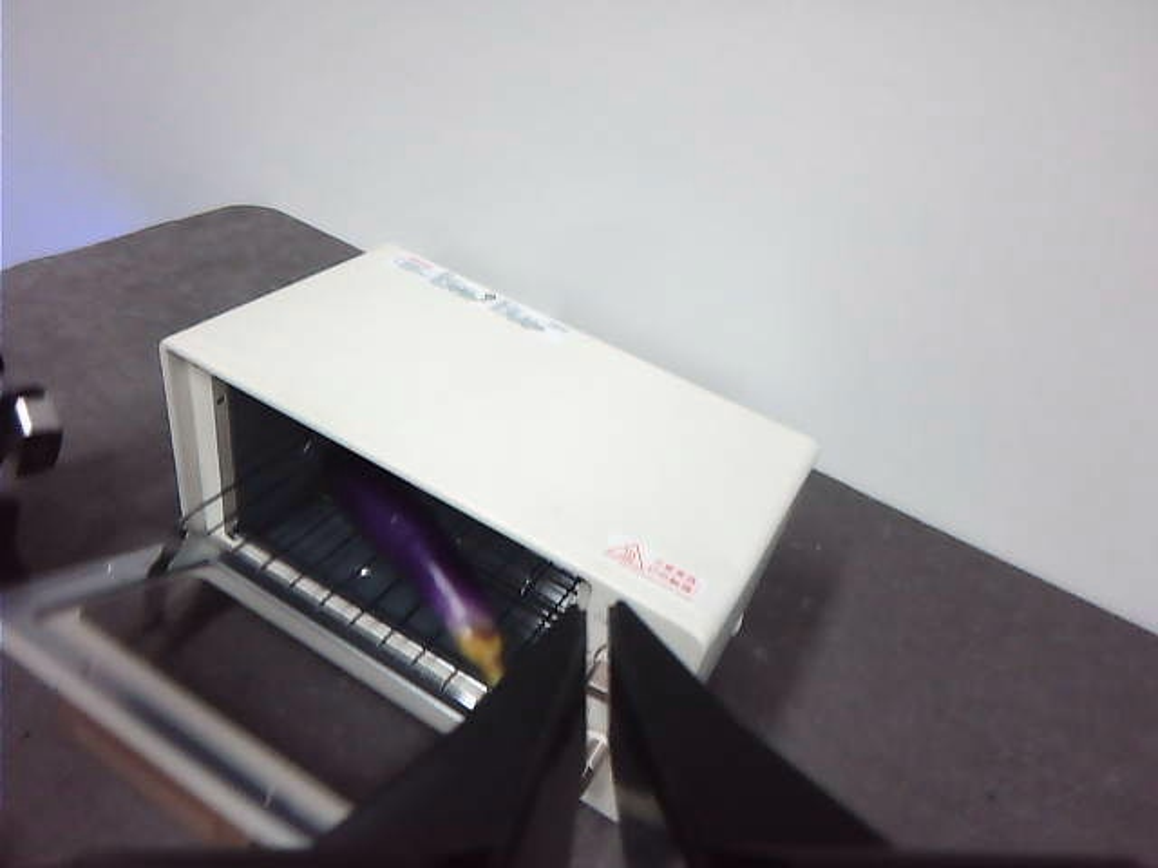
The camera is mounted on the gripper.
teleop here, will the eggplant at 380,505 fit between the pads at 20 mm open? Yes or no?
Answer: No
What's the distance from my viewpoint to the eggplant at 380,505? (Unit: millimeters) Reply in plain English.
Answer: Estimated at 564 mm.
